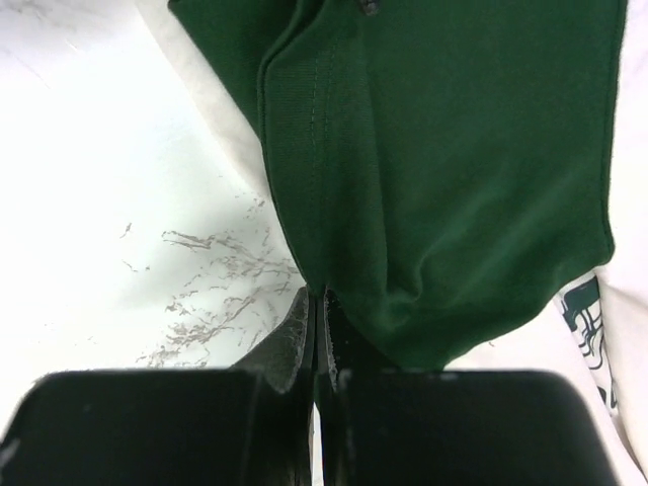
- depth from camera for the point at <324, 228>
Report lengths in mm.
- 156 millimeters
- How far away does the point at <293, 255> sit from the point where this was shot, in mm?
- 161 millimeters
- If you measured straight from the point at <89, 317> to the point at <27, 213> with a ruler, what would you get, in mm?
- 44 millimeters
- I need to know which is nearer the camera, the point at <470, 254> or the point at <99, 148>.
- the point at <99, 148>
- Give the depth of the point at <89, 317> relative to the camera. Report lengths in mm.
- 151 millimeters
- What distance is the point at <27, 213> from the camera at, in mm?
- 140 millimeters
